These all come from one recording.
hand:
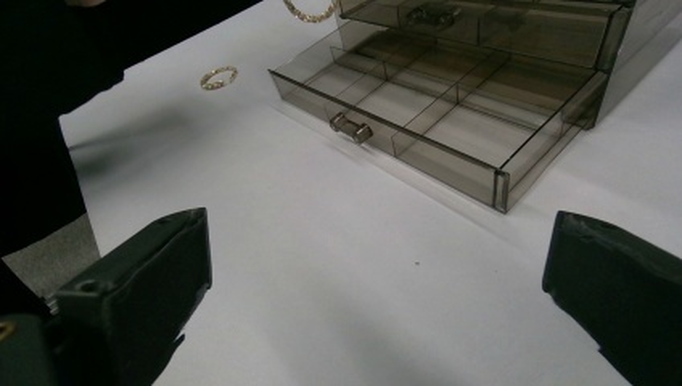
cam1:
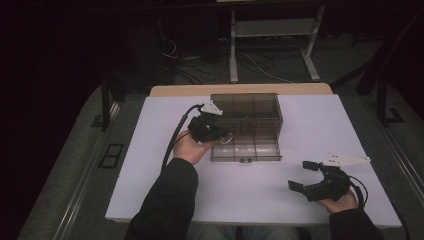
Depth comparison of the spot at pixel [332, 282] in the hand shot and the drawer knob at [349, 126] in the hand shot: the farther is the drawer knob at [349, 126] in the hand shot.
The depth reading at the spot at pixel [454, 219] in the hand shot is 0.190m.
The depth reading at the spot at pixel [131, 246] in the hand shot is 0.069m.
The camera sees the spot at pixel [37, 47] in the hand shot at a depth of 0.252m.
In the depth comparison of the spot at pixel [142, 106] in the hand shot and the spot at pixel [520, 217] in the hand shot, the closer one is the spot at pixel [520, 217] in the hand shot.
